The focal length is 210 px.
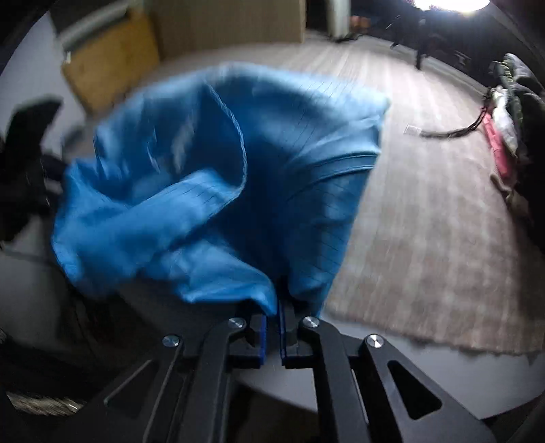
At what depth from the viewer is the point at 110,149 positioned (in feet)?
0.377

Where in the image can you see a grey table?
(454,379)

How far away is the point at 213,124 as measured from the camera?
119mm

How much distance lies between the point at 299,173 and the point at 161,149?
10.4cm

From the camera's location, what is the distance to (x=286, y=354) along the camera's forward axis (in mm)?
65

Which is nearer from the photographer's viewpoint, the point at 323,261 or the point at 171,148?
the point at 323,261

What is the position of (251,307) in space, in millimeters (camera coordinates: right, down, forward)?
(-10, 36, 92)

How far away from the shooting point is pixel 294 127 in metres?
0.100

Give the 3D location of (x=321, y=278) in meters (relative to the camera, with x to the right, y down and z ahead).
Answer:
(0.022, 0.022, 0.092)

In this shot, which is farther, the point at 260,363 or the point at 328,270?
the point at 328,270

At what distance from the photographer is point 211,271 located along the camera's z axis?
99 millimetres

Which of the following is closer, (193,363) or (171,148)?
(193,363)

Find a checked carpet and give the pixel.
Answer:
(426, 205)

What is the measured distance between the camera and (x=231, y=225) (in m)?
0.117

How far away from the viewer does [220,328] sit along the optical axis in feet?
0.240

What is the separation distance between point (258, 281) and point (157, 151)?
11.5cm

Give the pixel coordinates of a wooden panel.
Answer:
(108, 61)

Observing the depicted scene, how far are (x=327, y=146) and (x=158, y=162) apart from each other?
11.4 centimetres

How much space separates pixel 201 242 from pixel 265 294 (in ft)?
0.142

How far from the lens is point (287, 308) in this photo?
90mm
